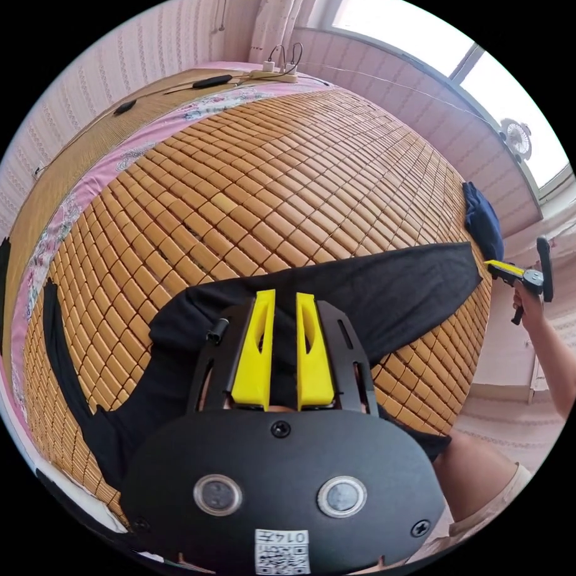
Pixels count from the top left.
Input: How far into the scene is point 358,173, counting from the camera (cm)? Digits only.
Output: 27
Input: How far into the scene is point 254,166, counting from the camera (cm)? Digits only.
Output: 24
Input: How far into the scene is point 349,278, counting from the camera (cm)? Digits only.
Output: 20
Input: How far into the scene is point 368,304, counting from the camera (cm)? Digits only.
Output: 20
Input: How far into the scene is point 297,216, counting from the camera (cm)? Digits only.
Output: 22
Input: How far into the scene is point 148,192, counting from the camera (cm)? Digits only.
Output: 20
